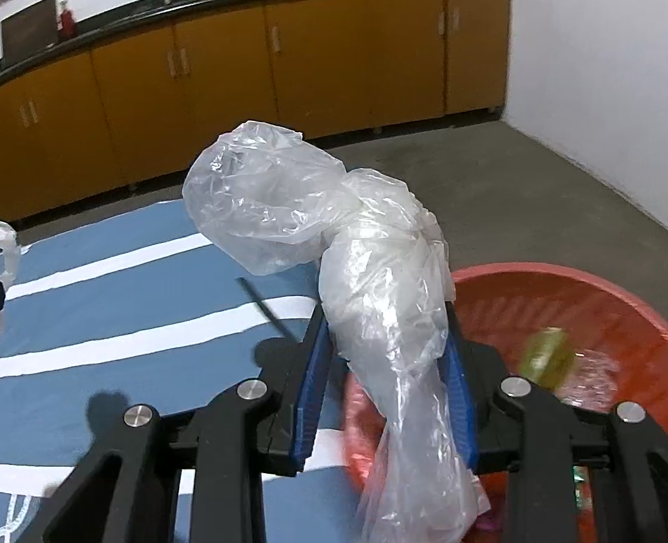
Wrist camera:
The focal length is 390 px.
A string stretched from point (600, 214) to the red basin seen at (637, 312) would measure 44.0in.
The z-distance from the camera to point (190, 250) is 15.8in.
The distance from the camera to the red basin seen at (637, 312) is 10.2in.
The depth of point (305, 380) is 3.4in.
